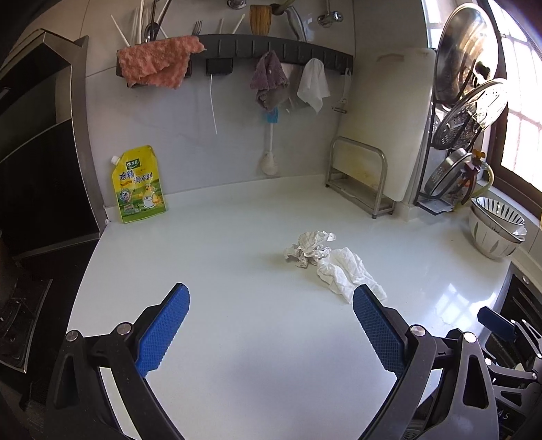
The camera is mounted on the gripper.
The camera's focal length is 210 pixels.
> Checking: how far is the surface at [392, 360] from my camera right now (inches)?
2.3 inches
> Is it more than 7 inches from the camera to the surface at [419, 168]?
Yep
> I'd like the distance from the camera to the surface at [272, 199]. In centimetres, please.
55.9 centimetres
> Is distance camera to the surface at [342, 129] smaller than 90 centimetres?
Yep
